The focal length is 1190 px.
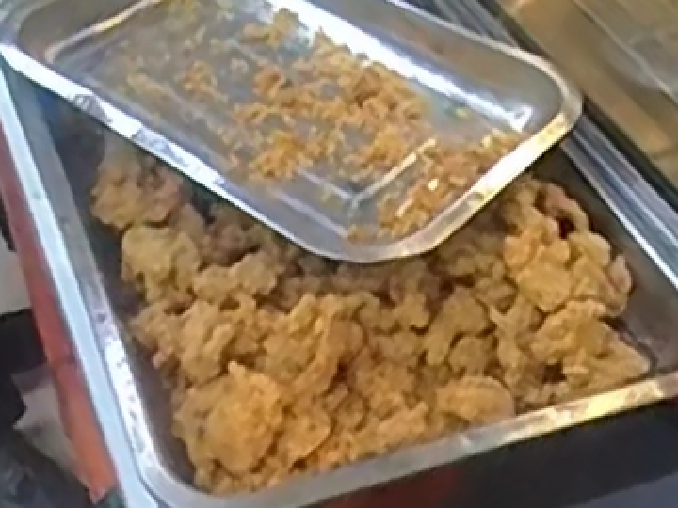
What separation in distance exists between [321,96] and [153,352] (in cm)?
19.4

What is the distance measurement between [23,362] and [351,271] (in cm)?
122.8

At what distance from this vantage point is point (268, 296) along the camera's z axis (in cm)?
59.3

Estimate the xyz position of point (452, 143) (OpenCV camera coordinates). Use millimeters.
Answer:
(63, -61, 654)

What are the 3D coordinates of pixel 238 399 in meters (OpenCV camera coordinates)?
(-0.046, 0.066, 0.539)

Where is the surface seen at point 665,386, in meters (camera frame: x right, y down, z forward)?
(0.151, 0.061, 0.554)

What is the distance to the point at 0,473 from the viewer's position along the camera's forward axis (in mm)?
1630

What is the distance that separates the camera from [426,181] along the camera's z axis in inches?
24.93

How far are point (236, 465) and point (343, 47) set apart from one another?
290 millimetres

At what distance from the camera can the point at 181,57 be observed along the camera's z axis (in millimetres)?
709

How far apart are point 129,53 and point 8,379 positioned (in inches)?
43.57

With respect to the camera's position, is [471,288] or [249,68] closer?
[471,288]

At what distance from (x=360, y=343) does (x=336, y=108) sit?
15.6cm

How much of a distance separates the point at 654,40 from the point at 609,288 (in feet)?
0.483

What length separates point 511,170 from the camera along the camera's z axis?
601mm

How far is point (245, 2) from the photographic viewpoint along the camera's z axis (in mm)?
752

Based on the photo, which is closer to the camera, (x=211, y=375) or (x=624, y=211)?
(x=211, y=375)

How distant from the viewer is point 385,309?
0.597 m

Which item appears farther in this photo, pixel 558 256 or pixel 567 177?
pixel 567 177

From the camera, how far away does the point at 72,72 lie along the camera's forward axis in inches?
27.20

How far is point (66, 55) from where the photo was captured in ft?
2.273
